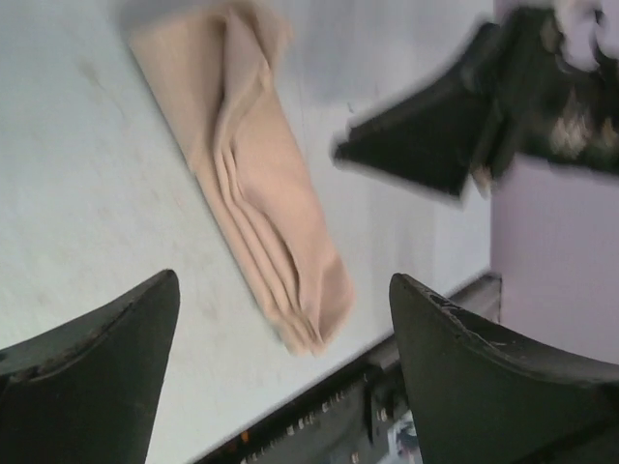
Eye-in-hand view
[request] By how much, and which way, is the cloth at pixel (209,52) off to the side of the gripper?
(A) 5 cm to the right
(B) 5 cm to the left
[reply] B
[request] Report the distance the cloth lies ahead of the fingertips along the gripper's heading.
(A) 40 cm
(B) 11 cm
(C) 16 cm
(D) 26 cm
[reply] C
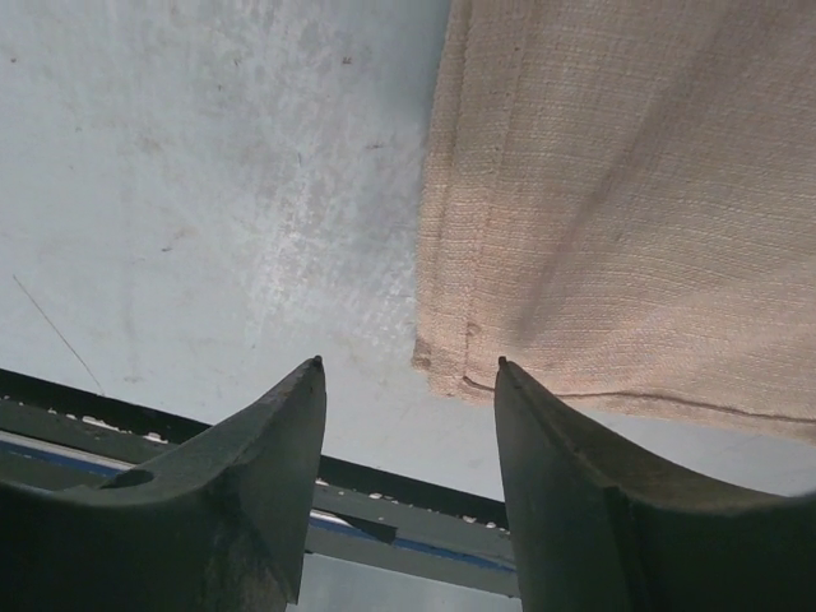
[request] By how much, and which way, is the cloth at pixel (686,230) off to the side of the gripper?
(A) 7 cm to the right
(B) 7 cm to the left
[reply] A
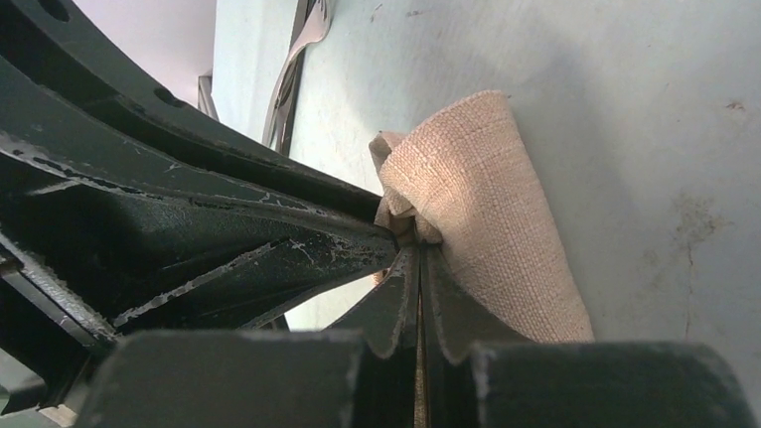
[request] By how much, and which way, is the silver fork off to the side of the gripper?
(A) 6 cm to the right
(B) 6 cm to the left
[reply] B
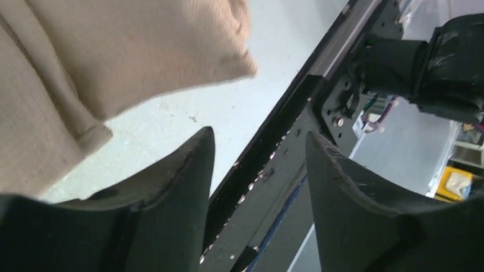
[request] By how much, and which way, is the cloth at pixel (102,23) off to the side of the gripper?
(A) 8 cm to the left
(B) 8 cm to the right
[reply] A
